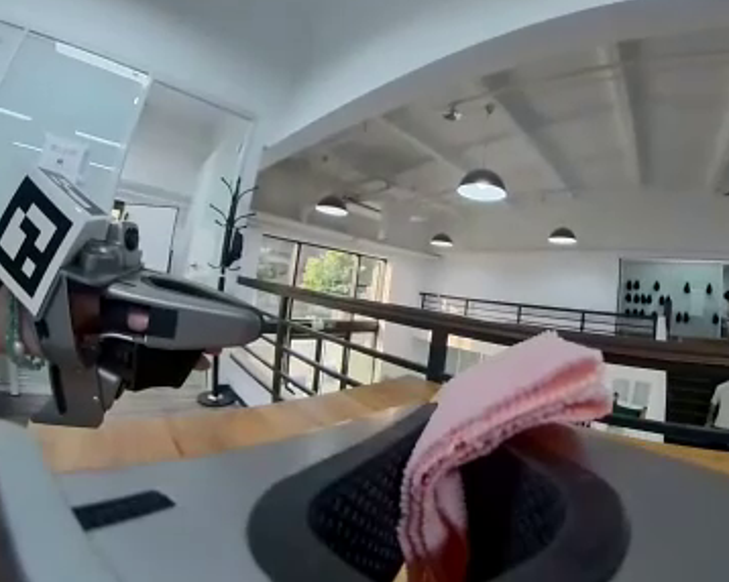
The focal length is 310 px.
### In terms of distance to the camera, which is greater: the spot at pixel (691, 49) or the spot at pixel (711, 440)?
the spot at pixel (691, 49)

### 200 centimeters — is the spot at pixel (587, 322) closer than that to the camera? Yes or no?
no

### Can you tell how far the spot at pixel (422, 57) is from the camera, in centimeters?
approximately 122 centimeters

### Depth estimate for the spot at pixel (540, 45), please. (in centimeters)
approximately 85 centimeters

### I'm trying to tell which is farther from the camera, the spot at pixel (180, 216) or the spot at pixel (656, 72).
the spot at pixel (180, 216)

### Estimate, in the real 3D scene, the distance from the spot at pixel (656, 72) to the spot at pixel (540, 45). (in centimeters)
approximately 254 centimeters

